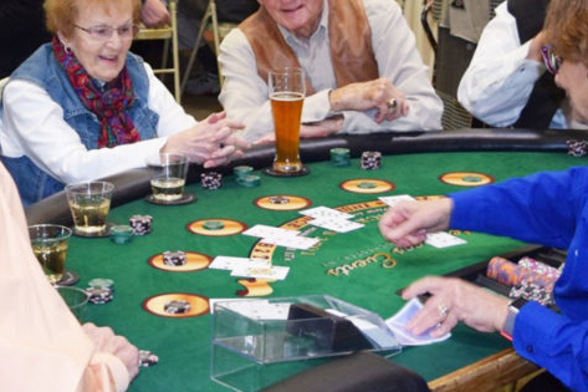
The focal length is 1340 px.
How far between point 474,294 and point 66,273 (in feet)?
2.27

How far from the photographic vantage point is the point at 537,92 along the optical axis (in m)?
3.61

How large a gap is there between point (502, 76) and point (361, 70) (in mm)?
380

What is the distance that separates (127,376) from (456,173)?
140 centimetres

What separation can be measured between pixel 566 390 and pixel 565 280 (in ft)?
0.68

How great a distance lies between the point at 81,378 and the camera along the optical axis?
1653 mm

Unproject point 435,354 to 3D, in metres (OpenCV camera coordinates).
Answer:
(0.21, 0.24, 2.02)

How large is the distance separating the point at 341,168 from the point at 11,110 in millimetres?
746

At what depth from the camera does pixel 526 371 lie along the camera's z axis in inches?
80.9

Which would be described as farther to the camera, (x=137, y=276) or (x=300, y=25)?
(x=300, y=25)

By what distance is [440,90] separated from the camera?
16.6 ft

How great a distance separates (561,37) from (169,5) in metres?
4.64

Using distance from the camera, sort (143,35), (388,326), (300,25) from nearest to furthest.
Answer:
(388,326), (300,25), (143,35)

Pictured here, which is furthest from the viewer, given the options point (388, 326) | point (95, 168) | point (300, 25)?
point (300, 25)

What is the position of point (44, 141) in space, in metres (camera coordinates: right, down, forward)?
(-0.55, -0.12, 2.95)

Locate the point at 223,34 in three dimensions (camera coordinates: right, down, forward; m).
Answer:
(-0.35, -0.81, 6.69)

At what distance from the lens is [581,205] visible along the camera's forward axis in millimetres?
2376

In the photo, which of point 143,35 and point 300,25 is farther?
point 143,35

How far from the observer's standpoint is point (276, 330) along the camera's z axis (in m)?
1.93

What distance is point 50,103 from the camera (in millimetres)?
2977

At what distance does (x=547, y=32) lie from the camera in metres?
2.16

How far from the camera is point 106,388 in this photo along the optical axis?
172 centimetres

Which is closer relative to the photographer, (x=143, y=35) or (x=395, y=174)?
(x=395, y=174)
